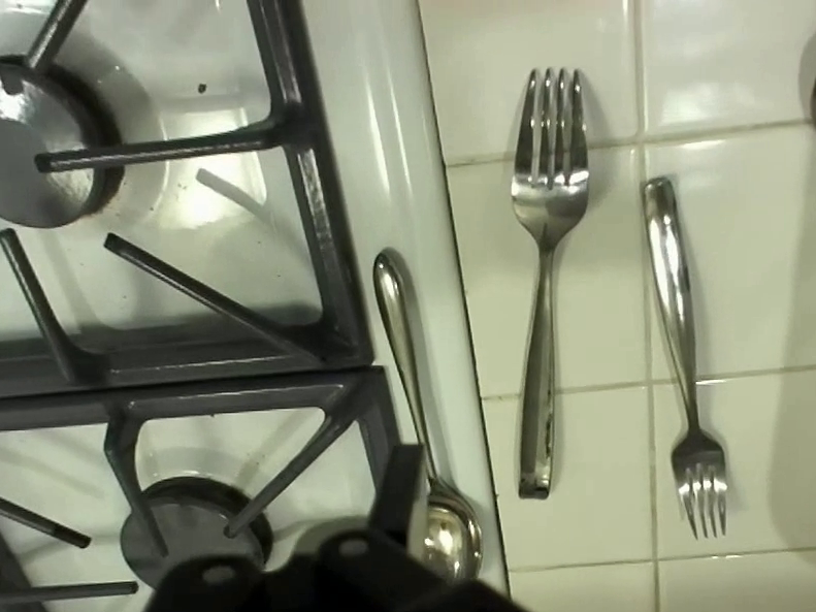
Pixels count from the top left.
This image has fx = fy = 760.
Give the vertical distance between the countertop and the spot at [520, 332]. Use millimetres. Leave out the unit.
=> 0
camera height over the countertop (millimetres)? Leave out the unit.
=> 309
